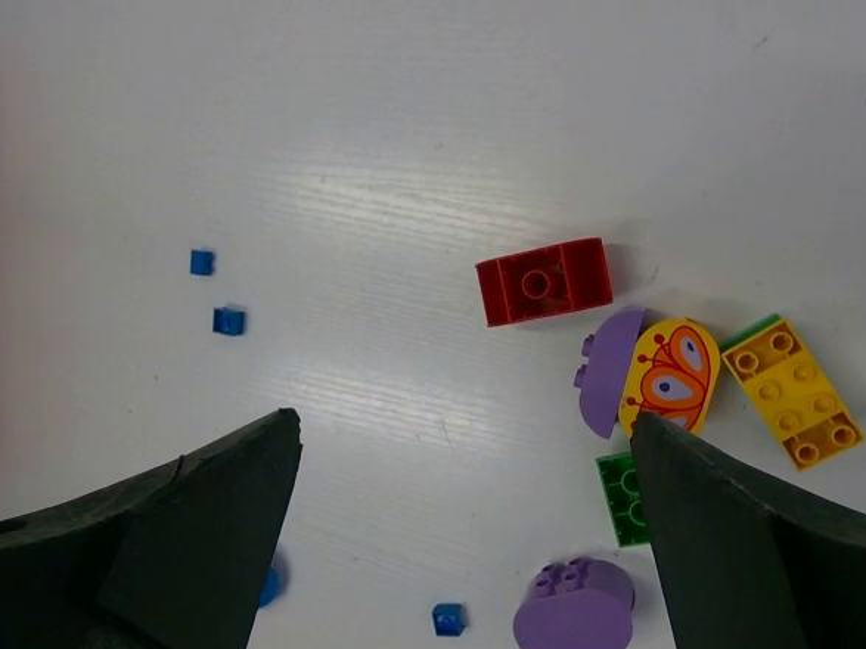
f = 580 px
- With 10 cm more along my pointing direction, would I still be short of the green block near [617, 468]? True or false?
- False.
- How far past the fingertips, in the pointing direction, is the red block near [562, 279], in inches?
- About 4.7 in.
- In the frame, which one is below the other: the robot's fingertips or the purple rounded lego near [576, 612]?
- The purple rounded lego near [576, 612].
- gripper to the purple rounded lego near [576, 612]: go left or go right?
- Right.
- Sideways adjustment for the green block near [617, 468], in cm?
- Right: 7.2 cm.
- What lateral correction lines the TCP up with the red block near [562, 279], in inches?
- Right: 1.6 in.
